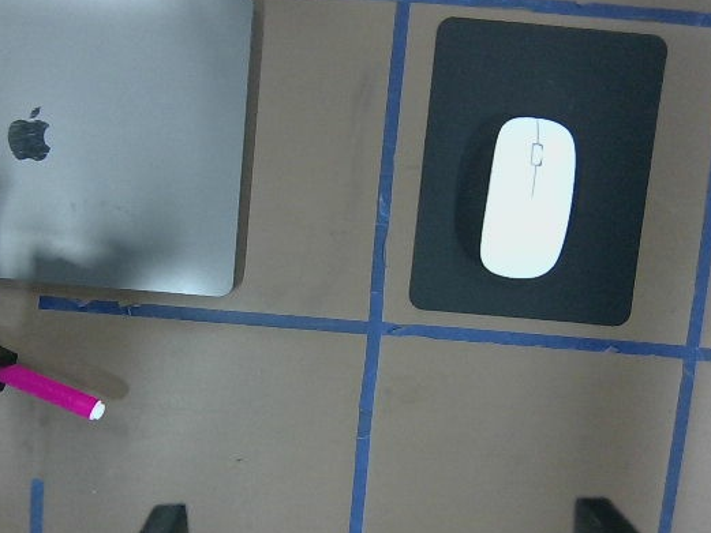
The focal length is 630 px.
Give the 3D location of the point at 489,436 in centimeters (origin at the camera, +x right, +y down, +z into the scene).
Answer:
(10.2, 13.0, 48.4)

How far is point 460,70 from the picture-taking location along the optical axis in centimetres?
46.0

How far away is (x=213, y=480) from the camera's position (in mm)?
479

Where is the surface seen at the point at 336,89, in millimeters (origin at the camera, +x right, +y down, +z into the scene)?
(-14, -127, 458)

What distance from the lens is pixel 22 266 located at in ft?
1.486

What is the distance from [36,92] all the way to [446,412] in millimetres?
378

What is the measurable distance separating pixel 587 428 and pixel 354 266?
0.711ft

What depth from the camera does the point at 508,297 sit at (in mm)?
476

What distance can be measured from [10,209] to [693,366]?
51.8cm

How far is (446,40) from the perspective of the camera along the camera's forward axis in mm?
458

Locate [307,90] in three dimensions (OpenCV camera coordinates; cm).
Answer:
(-3.4, -12.6, 45.7)

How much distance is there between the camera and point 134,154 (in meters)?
0.450

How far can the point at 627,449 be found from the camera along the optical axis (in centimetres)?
48.8

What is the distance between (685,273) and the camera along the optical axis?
47.9cm

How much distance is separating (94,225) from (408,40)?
0.261 metres

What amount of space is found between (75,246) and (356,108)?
226 millimetres

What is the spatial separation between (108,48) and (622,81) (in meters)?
0.365

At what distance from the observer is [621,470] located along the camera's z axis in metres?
0.489
